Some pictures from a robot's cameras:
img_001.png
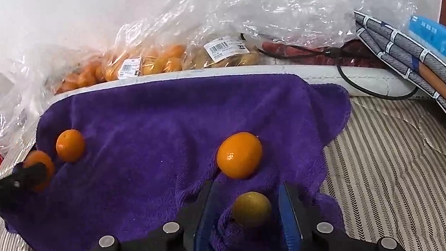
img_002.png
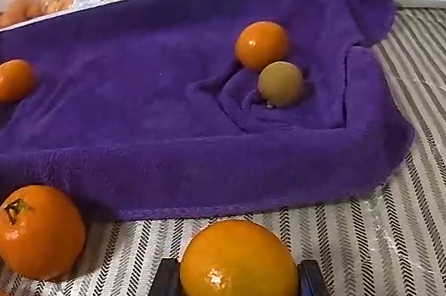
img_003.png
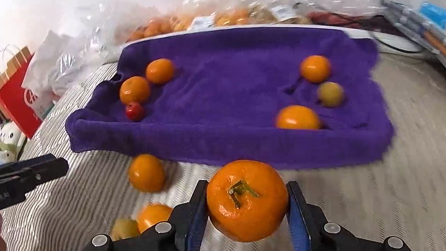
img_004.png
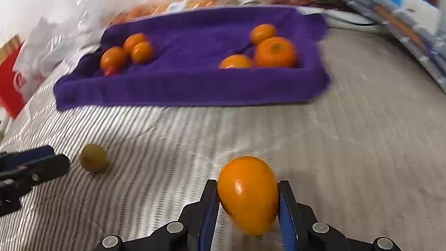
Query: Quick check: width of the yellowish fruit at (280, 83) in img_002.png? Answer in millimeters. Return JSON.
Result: {"value_mm": 25}
